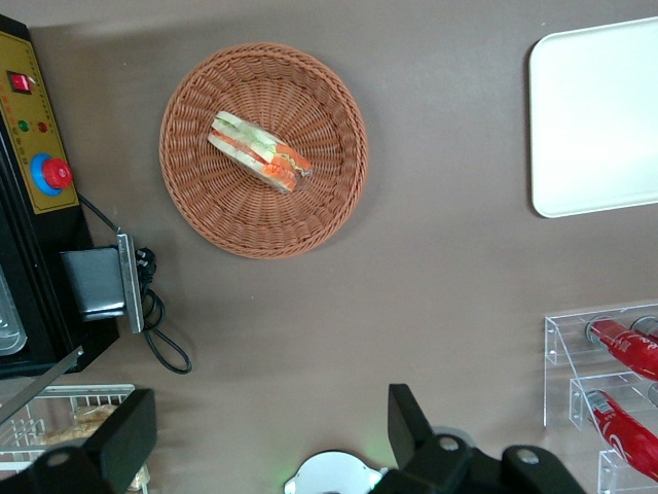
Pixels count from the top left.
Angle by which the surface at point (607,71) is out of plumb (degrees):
90
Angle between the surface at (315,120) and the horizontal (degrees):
2
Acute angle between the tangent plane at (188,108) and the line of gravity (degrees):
35
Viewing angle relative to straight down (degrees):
14
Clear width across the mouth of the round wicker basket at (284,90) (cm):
27
